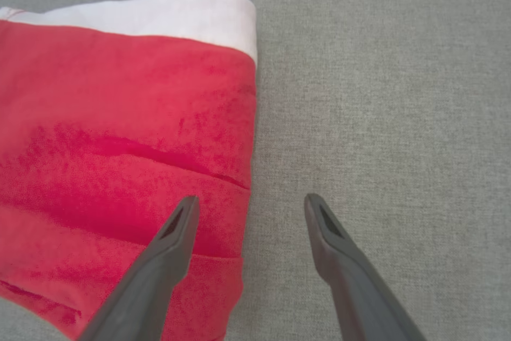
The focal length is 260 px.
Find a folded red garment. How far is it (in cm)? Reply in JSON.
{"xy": [87, 142], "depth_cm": 12.4}
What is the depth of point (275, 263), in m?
0.14
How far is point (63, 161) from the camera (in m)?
0.12
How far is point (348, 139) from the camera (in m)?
0.14
